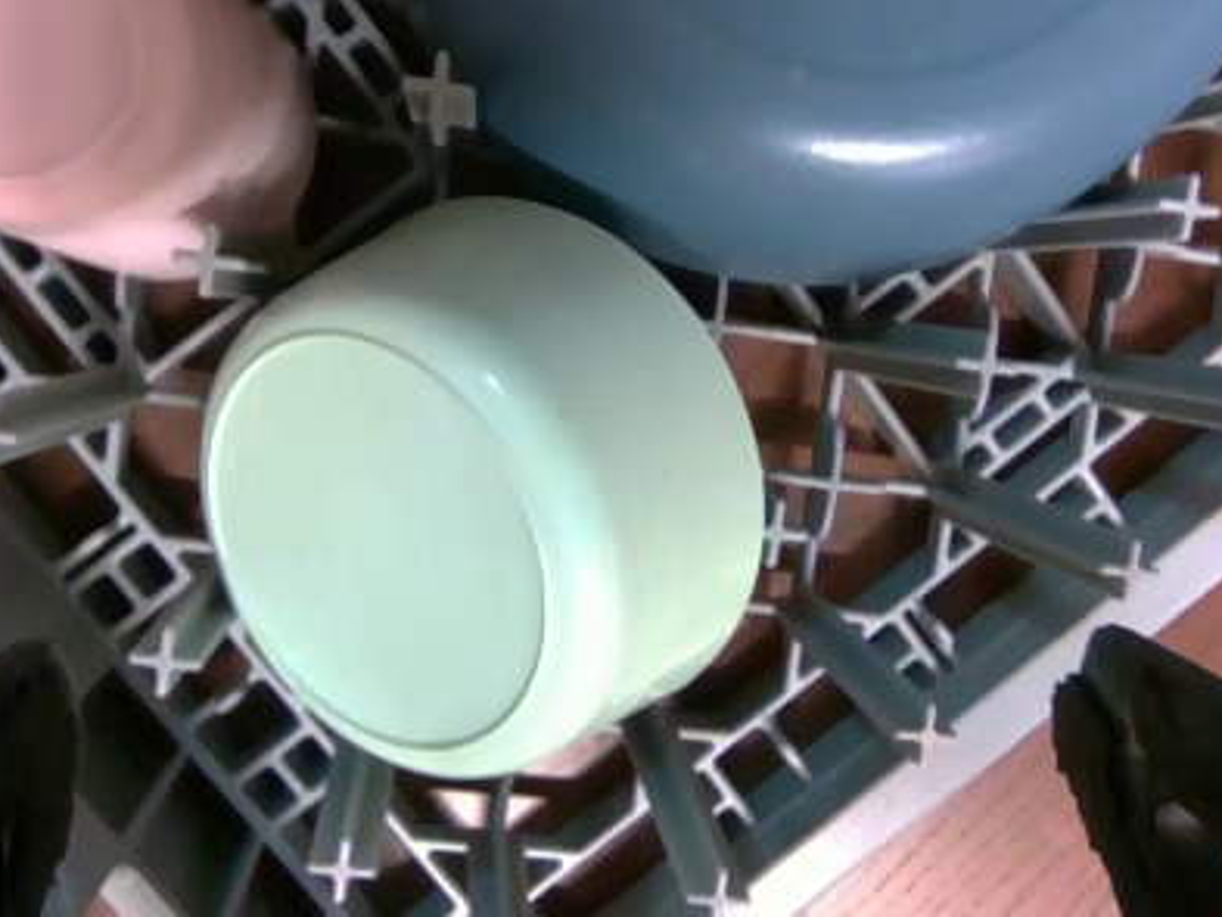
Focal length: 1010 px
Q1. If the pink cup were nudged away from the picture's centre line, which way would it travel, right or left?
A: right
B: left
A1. B: left

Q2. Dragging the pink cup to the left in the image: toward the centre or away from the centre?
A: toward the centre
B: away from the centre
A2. B: away from the centre

